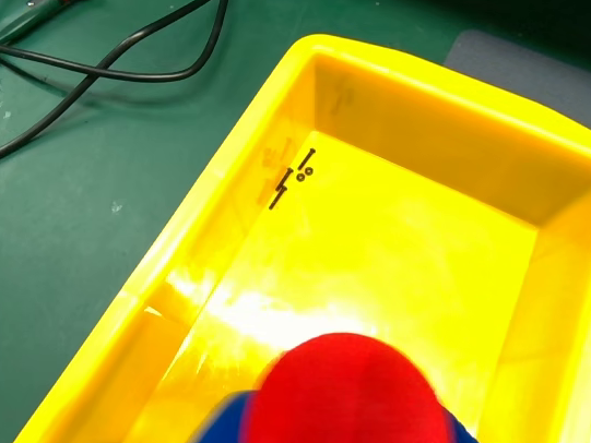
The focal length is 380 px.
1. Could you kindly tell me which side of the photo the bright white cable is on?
The cable is on the left side, but it is black rather than white.
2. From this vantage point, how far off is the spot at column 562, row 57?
Around 22.0 centimeters
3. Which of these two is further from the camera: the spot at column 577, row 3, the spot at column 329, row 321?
The spot at column 577, row 3
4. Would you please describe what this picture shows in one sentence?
A yellow bin holding a few small dark screws and ring-shaped pieces sits on a green surface, with a black cable at the upper left and a blurry rounded red shape with blue parts at the bottom.
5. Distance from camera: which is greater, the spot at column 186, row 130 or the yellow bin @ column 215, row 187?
The spot at column 186, row 130
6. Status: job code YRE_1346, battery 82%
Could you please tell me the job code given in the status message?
The job code is YRE_1346.
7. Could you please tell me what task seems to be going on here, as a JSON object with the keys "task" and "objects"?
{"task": "possibly picking up or sorting small hardware in a bin", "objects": ["small dark screws", "small dark rings or nuts", "yellow bin"]}
